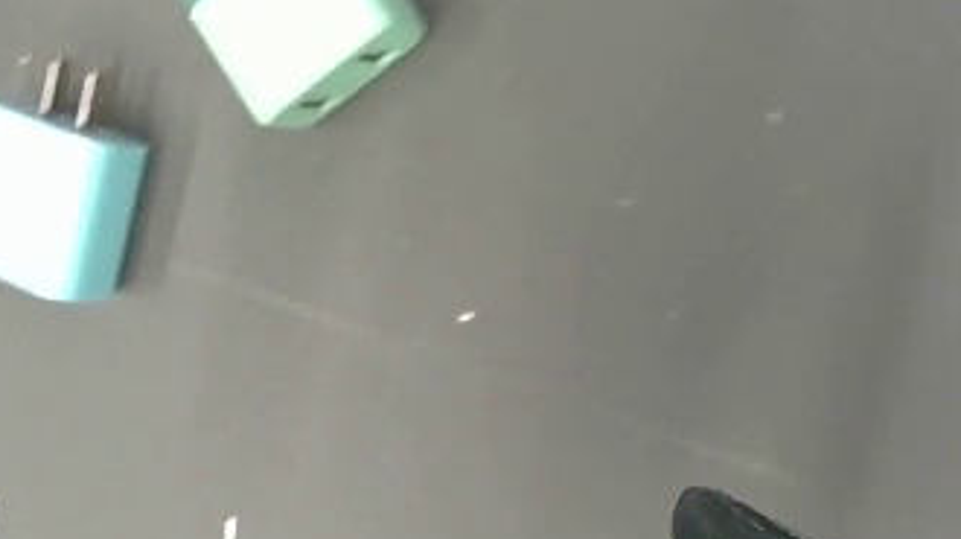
axial distance tip to the green plug adapter at (304, 1) (cm):
14.0
sideways move to the green plug adapter at (304, 1) (cm):
left 0.8
